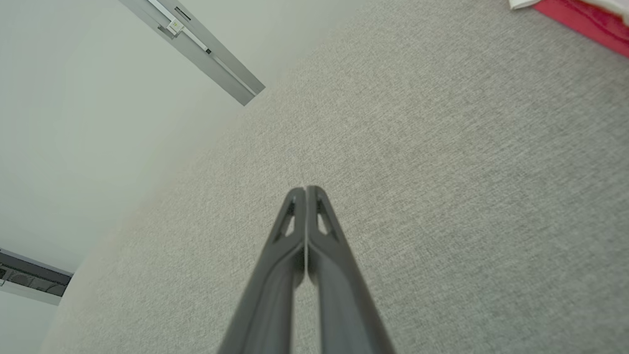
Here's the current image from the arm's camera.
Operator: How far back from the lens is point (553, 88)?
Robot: It's 0.166 m away.
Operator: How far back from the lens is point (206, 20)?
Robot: It's 0.627 m away.
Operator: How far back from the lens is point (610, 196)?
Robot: It's 0.131 m away.
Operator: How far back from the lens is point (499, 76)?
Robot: It's 0.189 m away.
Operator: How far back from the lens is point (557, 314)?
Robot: It's 0.125 m away.
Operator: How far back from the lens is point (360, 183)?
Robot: It's 0.211 m away.
